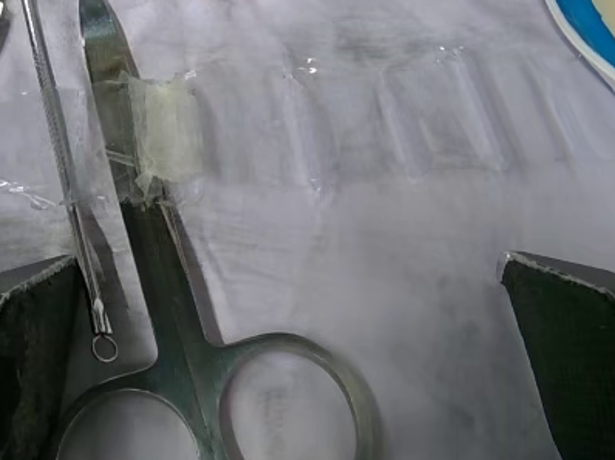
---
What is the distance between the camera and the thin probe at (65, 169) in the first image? 10.7 centimeters.
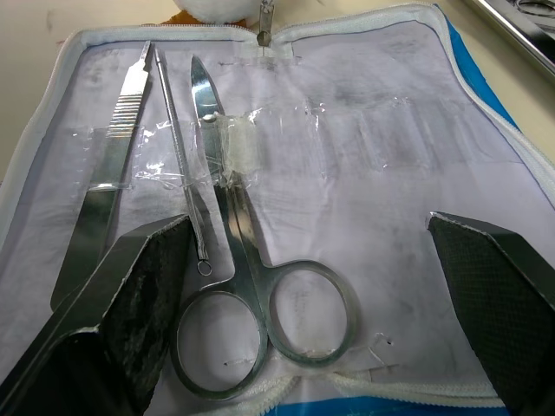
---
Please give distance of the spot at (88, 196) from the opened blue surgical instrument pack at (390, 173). 9.4 centimeters.
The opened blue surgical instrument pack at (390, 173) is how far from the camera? 11.3 centimeters.
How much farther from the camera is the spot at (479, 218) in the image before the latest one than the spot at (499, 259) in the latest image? 4.4 centimeters.
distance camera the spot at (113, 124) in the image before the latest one 11.3 centimeters.
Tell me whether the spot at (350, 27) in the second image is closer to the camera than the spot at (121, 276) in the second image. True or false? False.
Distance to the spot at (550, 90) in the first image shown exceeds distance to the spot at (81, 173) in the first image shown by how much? 2.5 centimeters.
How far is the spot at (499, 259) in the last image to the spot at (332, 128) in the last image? 7.0 centimeters.
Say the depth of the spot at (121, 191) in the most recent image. 10.4 centimeters.
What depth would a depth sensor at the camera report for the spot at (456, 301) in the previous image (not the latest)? 10.5 centimeters.
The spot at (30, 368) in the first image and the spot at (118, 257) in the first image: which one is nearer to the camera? The spot at (30, 368) in the first image.
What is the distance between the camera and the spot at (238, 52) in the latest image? 14.9 centimeters.
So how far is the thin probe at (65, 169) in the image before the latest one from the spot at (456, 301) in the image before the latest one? 7.2 centimeters.
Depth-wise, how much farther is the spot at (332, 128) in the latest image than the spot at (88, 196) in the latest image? 2.3 centimeters.
